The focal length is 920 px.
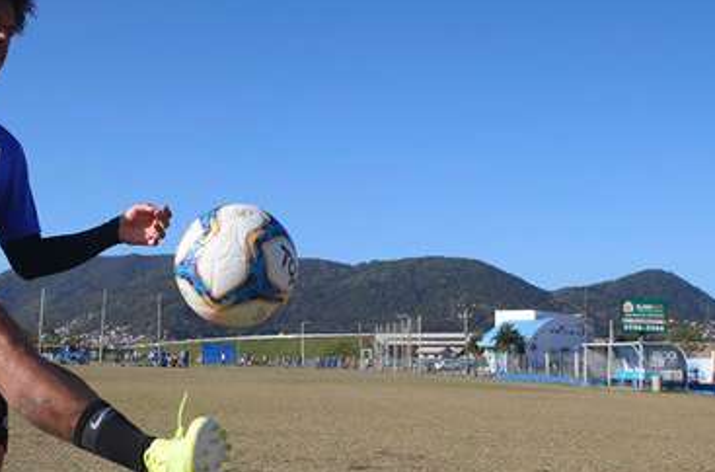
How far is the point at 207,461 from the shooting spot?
2.16 meters

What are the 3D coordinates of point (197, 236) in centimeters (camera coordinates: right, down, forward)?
(-80, 1, 456)

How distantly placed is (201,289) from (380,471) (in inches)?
204

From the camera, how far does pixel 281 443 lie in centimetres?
1148

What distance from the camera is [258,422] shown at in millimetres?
15177

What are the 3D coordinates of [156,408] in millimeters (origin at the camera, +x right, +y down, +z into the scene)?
(-4156, 3573, 18607)

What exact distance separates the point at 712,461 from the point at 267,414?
29.2 ft

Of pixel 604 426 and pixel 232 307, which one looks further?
pixel 604 426

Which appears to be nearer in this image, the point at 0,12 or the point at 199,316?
the point at 0,12

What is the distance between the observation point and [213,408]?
19.3m

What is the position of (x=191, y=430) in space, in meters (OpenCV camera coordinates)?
(-0.40, 0.47, 2.18)

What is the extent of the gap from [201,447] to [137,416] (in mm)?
14423

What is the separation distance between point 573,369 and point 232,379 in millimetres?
25358

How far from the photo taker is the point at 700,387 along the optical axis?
46.5 metres

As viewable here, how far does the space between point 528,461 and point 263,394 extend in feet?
56.7

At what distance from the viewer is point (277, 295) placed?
4.41 metres

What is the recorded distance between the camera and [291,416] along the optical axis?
16799 mm

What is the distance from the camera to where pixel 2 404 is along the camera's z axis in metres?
2.87

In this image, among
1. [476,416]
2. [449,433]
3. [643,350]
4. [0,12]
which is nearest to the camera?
[0,12]

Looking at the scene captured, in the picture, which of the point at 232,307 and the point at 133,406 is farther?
the point at 133,406

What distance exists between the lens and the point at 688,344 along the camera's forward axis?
79.4 meters

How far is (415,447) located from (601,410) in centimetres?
1162

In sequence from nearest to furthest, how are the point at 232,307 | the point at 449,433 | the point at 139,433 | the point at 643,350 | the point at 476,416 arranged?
the point at 139,433
the point at 232,307
the point at 449,433
the point at 476,416
the point at 643,350
